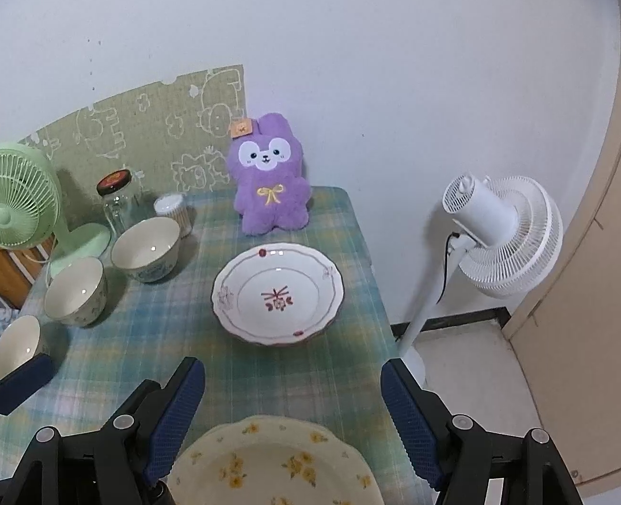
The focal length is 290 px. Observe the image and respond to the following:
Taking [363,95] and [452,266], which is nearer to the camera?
[363,95]

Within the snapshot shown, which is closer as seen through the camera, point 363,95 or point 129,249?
point 129,249

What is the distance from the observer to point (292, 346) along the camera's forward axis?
0.353 m

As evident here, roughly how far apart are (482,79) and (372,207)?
16.69 inches

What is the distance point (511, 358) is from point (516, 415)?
275 millimetres

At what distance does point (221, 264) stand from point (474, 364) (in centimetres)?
112.1

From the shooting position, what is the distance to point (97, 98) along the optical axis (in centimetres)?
41.1

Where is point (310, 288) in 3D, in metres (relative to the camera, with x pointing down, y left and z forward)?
(0.051, -0.001, 0.414)

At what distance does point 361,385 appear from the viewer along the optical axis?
0.313m

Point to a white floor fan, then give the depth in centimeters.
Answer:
(504, 241), 51.7 centimeters

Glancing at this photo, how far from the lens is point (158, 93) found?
1.464 ft

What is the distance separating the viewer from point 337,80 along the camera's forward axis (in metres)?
0.488

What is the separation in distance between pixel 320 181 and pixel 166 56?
0.417 meters

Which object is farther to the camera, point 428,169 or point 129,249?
point 428,169

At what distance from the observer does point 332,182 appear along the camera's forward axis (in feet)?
2.103

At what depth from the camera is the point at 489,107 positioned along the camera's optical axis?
532 millimetres

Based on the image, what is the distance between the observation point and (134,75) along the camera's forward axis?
1.331 ft

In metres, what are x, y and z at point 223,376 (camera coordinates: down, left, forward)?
(0.148, 0.105, 0.322)
